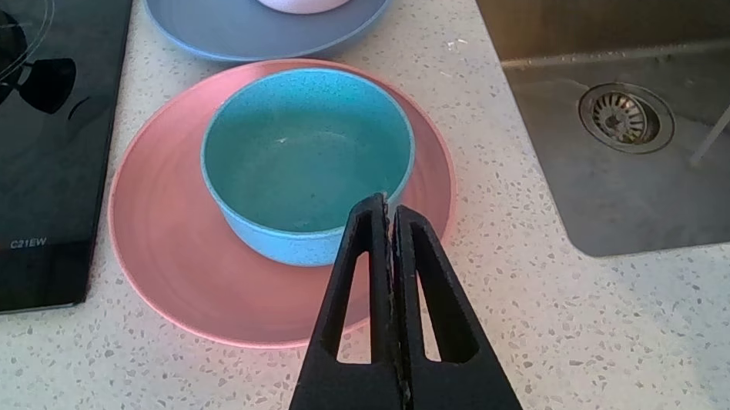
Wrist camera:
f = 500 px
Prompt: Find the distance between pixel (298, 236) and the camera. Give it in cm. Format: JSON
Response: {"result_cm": 22.6}

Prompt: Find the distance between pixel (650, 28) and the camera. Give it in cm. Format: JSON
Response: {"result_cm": 67.8}

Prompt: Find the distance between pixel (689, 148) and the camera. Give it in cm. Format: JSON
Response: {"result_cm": 62.7}

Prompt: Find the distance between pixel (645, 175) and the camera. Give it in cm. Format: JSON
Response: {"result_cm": 60.3}

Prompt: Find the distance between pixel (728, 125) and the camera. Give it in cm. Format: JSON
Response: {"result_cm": 64.9}

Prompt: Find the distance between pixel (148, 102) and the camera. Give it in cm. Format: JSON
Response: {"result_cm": 34.8}

